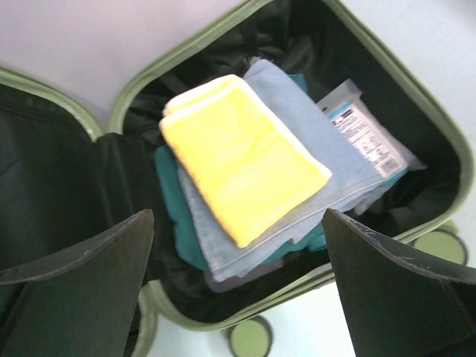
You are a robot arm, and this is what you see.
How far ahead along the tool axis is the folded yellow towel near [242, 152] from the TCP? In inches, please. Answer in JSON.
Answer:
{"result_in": 7.1}
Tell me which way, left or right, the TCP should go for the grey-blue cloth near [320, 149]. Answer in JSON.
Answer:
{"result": "right"}
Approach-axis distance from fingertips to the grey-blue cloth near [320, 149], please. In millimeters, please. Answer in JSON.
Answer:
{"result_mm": 173}
